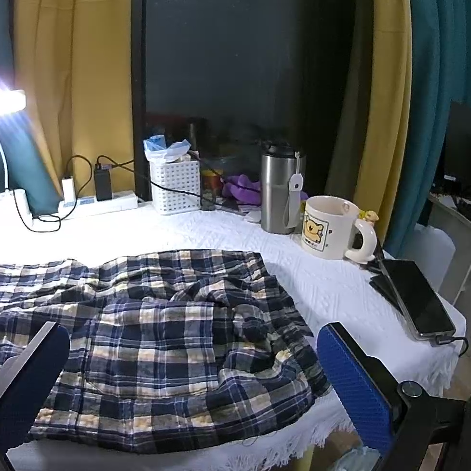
(1) When passing the phone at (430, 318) over to the cartoon mug, does the object travel rightward in the photo?
Solution: No
(2) Which side of the phone, left or right from the camera's view, is farther from the cartoon mug for a hand to reach in?
Solution: Right
(3) With only the camera's flash as light, would the phone receive less flash light than the cartoon mug?
Solution: No
(4) When a scanner sweeps this picture from top to bottom, does it reach the phone earlier than the cartoon mug?
Solution: No
(5) Suppose you skip the phone except when it is farther from the camera than the cartoon mug. Do you skip the phone?
Solution: Yes
